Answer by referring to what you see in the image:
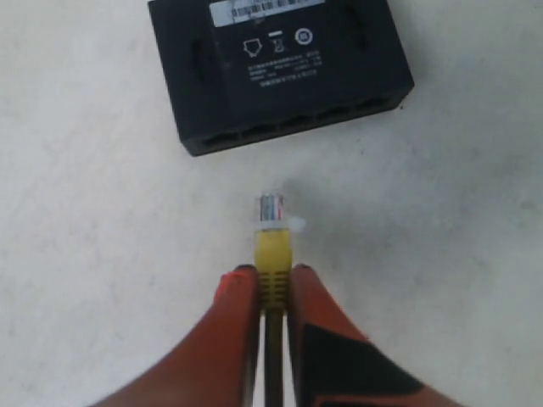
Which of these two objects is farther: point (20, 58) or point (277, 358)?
point (20, 58)

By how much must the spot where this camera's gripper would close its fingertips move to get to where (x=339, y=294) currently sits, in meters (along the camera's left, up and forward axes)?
(-0.024, -0.008, 0.034)

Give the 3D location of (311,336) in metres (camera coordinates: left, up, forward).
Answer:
(-0.008, -0.029, 0.081)

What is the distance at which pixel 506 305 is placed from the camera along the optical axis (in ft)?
0.504

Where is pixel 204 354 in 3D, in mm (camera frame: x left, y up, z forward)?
(11, -30, 73)

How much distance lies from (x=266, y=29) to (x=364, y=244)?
0.282ft

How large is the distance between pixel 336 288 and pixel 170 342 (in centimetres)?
6.3

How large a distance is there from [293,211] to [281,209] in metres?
0.036

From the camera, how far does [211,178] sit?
0.526 ft

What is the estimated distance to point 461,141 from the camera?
16.3 cm

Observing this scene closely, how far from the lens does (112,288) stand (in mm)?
154

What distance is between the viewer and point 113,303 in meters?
0.153

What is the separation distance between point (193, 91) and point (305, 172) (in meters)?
0.051

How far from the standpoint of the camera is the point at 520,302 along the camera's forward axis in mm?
154

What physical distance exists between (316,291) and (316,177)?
69mm

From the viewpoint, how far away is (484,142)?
16.3 centimetres

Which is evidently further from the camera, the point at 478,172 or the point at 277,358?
the point at 478,172

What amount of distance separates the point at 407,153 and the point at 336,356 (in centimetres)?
10.7

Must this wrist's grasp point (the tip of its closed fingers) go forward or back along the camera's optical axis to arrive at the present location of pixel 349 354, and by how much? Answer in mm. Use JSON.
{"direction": "back", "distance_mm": 46}

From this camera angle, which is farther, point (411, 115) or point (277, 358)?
point (411, 115)

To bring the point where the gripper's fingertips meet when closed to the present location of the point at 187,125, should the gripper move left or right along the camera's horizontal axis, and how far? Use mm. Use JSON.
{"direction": "left", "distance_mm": 30}

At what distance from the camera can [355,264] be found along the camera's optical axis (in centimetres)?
15.5

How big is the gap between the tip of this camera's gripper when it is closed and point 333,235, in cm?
4.6

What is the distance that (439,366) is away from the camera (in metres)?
0.150

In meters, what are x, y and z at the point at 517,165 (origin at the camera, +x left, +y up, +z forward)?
(-0.095, 0.007, 0.162)
